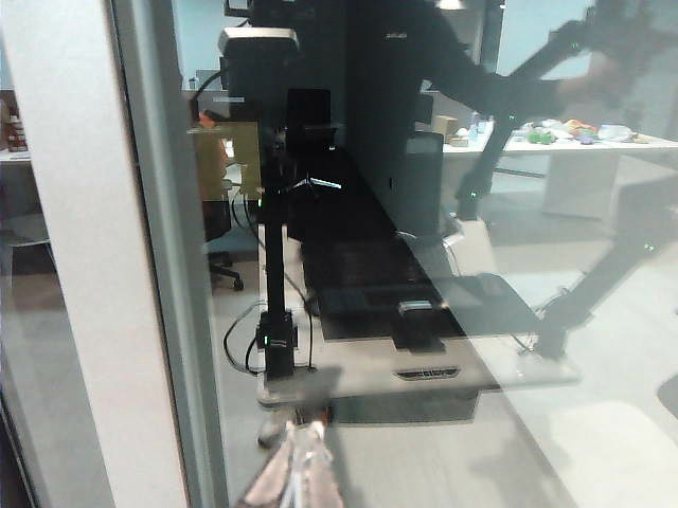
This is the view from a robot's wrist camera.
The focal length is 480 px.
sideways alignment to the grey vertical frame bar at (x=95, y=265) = 94mm to the left
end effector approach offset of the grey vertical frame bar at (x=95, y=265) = 103mm
